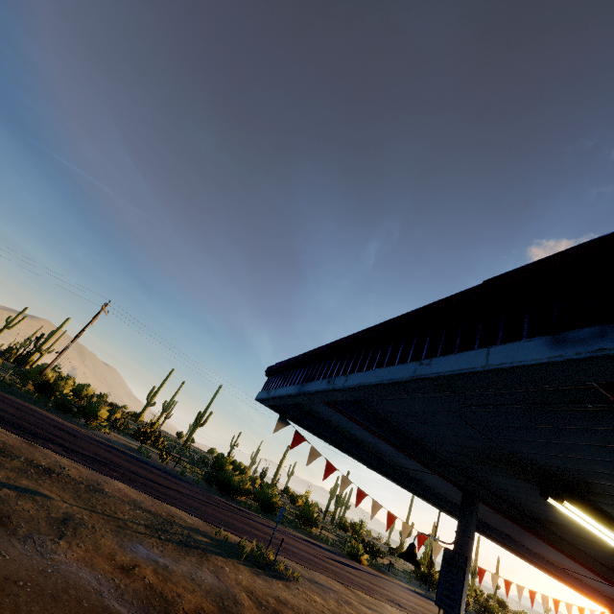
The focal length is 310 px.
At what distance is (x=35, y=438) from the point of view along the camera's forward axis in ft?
37.9

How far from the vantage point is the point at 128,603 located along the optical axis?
543 cm

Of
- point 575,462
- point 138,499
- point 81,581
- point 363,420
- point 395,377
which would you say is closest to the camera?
point 395,377

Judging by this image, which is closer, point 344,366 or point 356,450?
point 344,366

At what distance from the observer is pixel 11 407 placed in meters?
14.9

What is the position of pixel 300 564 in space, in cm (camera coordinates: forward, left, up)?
(1345, 27, -1128)

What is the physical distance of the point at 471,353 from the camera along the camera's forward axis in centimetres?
231

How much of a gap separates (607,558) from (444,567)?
11.7 ft

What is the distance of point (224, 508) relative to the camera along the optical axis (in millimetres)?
17094

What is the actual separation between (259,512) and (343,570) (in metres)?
7.62

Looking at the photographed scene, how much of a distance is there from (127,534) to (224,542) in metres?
4.70

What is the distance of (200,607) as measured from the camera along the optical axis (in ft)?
21.2

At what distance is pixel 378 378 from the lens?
317 centimetres

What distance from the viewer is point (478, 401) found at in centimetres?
314

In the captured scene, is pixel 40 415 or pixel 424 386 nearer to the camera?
pixel 424 386

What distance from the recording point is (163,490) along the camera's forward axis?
13.9 metres

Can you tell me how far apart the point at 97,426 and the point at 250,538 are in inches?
564

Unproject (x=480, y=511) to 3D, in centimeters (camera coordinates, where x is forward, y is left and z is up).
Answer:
(745, -420, -497)

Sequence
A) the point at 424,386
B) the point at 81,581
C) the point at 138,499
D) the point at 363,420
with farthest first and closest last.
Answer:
the point at 138,499 → the point at 81,581 → the point at 363,420 → the point at 424,386

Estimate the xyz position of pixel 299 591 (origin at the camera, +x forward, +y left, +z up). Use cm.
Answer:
(1034, 24, -958)

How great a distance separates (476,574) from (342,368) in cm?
5913

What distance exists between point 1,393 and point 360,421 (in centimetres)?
2187

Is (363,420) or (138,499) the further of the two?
(138,499)
